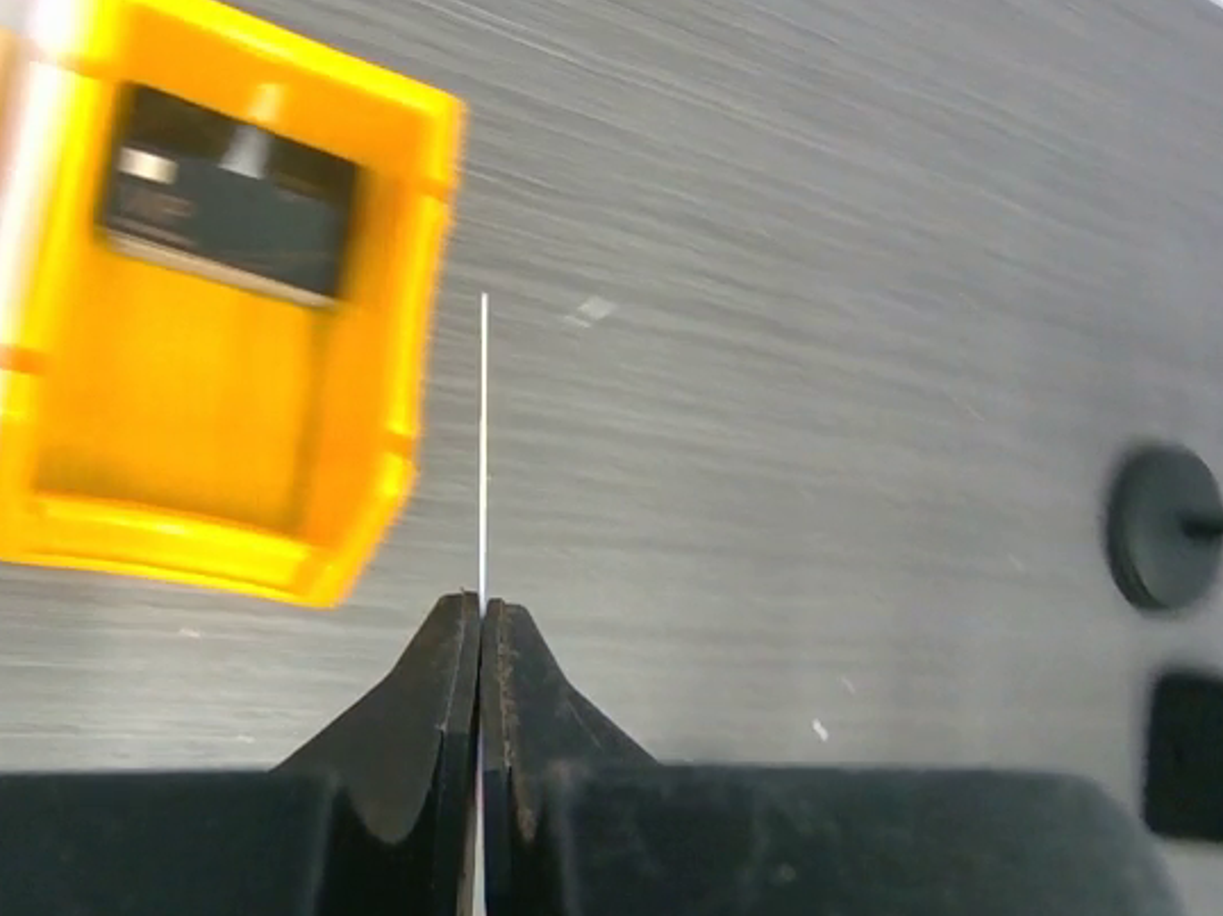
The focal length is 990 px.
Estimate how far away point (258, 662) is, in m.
0.376
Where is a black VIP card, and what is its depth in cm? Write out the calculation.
Location: (228, 198)
Edges: (206, 274), (248, 130)
Size in the image = √((248 - 206)² + (274 - 130)²) = 150 px
Physical size ≈ 5.5 cm
Depth = focal length × physical size / size in the image = 990 × 5.5 / 150 = 36.3 cm
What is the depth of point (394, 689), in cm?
10.1
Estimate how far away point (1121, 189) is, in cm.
63.2
